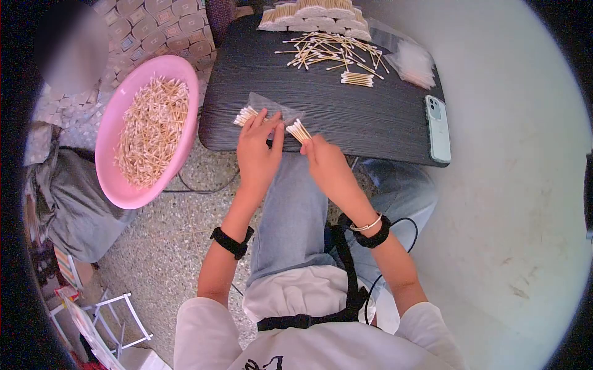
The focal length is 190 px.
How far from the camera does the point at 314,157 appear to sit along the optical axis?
0.274 meters

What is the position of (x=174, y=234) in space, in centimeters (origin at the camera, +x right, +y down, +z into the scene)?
(-67.4, 18.9, 74.3)

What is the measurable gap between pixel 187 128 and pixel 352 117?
0.305 metres

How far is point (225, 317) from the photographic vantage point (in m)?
0.208

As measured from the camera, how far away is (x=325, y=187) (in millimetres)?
270

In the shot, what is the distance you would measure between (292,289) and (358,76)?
471mm

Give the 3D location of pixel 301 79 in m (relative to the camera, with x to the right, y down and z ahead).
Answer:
(-0.017, -0.229, 0.321)

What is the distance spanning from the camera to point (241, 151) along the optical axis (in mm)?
274

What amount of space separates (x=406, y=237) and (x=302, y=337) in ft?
1.194

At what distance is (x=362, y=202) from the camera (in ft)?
0.880

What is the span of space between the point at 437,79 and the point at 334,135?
37.1 centimetres

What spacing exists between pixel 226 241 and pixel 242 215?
56mm

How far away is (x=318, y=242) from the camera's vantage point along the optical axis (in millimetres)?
421

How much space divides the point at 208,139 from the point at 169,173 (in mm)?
100

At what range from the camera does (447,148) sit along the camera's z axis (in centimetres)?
36.7

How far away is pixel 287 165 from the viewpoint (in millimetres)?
369

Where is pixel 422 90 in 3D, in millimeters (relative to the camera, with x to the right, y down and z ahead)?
(276, -259, 352)

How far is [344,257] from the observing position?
45.6 cm
